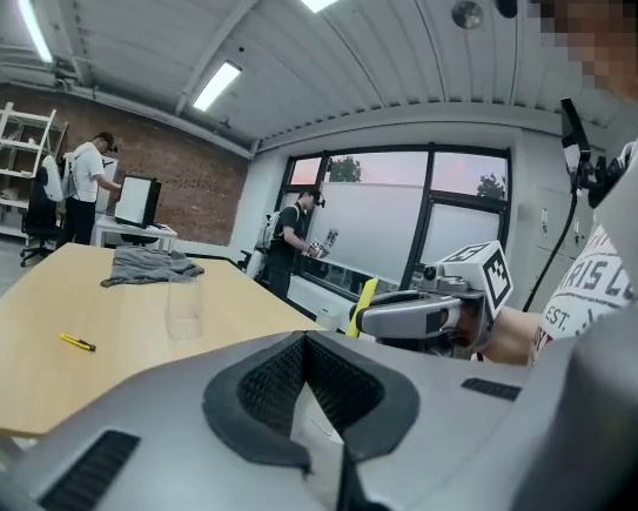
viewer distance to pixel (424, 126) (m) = 1.64
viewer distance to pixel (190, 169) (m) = 2.88
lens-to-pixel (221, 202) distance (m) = 3.59
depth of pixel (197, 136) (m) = 2.75
